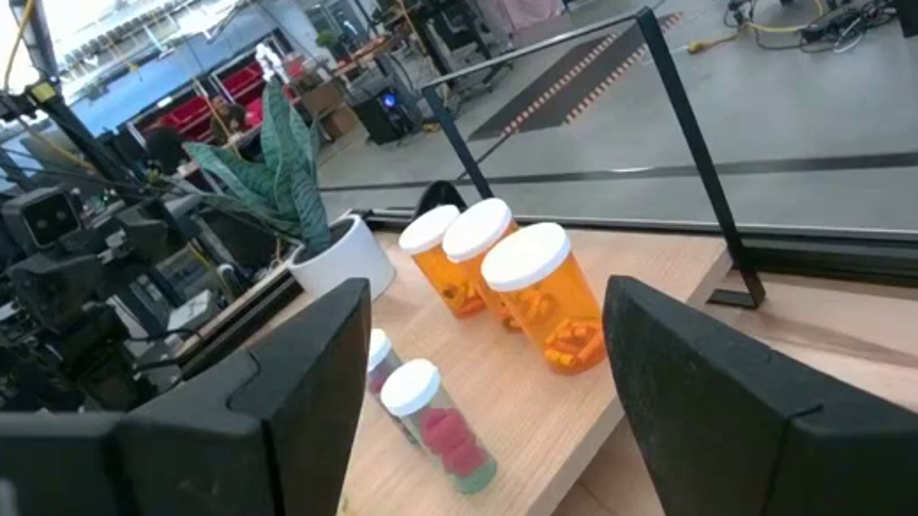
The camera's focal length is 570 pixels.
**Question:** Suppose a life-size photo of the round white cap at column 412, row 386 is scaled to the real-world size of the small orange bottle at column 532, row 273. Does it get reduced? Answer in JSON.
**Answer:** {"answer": "no"}

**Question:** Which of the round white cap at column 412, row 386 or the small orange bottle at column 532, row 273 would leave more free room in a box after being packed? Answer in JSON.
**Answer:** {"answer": "the round white cap"}

